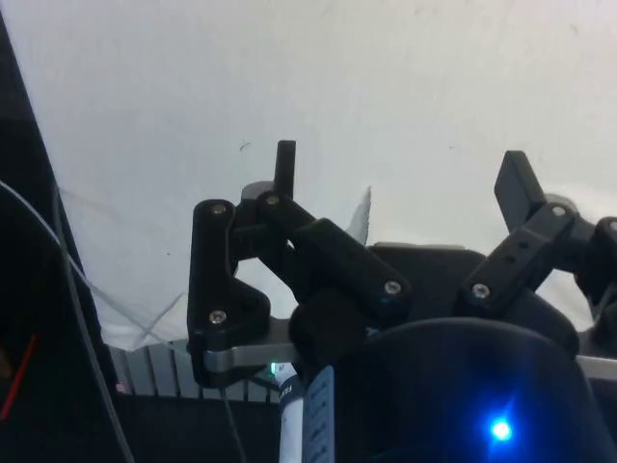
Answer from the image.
- The point at (254, 22) is how far from the camera?
- Roughly 548 mm.
- Please verify whether the lens is less than 2000 mm from the point at (103, 142). True or false?
- True.
- Compute the depth of the point at (416, 164) in camera coordinates.
- Roughly 657 mm.
